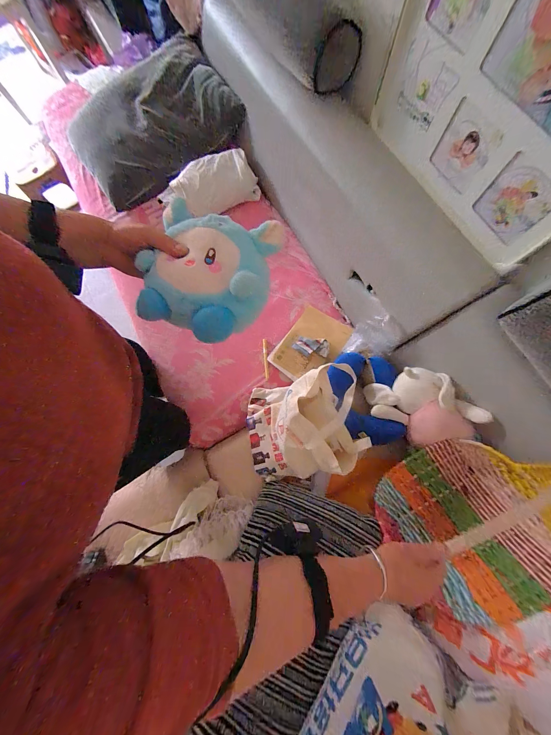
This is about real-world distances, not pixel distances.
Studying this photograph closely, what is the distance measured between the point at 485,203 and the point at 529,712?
0.944 m

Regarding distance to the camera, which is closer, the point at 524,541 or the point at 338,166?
the point at 524,541

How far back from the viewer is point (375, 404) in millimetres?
712

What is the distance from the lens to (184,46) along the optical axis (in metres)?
0.957

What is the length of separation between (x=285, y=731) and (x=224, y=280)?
0.789 metres

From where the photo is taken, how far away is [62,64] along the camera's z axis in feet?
5.306

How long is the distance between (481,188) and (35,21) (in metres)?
2.670

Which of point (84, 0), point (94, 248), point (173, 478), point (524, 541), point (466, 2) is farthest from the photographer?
point (84, 0)

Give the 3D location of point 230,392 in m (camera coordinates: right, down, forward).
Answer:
(-0.151, 0.084, 0.845)

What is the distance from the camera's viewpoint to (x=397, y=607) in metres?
0.556

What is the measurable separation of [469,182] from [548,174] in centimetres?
15.4

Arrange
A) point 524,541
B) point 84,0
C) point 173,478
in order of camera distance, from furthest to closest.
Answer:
point 84,0, point 173,478, point 524,541

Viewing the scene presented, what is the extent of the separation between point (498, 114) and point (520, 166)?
109mm

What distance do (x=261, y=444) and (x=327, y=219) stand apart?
38.92 inches

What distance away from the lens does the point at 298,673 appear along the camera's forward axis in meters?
0.499

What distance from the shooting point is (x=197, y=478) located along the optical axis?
0.819 metres

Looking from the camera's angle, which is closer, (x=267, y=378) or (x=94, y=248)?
(x=94, y=248)

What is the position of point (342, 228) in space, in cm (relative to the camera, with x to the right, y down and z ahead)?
(28.6, -59.7, 108.9)

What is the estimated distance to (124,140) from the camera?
982 millimetres

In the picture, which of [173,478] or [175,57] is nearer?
[173,478]

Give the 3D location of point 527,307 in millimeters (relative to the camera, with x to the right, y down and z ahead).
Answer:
(460, -109, 464)

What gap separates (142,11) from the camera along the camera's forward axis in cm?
101.7

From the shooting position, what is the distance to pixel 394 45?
1.981 feet
